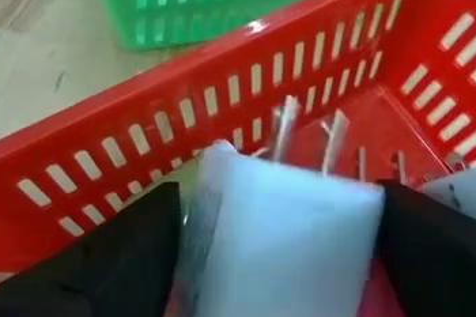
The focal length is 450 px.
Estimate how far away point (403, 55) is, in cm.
16.7
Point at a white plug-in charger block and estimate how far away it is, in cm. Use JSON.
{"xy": [282, 222], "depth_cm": 9.2}
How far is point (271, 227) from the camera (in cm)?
9.2
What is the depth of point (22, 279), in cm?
6.3
